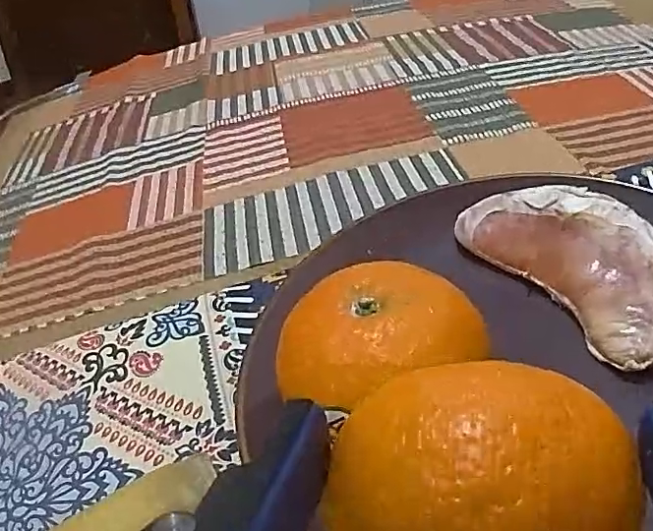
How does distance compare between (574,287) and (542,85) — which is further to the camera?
(542,85)

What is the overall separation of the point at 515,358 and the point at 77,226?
0.649m

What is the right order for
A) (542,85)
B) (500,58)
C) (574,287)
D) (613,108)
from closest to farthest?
1. (574,287)
2. (613,108)
3. (542,85)
4. (500,58)

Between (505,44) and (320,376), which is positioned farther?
(505,44)

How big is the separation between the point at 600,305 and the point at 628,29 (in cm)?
94.5

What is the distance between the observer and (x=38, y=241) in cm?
71.4

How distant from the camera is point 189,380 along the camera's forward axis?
9.29 inches

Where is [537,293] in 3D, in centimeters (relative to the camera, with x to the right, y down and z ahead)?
(7.8, 1.1, 21.5)

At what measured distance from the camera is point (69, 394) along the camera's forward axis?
0.805 ft

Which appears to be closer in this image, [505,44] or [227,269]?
[227,269]

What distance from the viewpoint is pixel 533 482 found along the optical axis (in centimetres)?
9.1

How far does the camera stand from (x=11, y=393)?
0.831 feet

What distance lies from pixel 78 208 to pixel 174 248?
0.212 meters

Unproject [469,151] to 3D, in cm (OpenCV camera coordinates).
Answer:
(16.1, -13.1, 67.0)

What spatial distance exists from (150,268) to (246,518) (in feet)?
1.844

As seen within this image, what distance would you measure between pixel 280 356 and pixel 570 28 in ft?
3.229

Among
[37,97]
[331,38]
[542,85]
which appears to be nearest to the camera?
[542,85]

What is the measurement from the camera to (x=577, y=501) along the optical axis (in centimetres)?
9.0

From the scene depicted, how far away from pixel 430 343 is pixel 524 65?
0.795 meters

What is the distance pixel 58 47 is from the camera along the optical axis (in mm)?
2394

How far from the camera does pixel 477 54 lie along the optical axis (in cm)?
89.1

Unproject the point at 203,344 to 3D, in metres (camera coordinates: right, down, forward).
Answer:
(-0.053, 0.033, 0.250)

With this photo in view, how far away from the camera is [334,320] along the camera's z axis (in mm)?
162
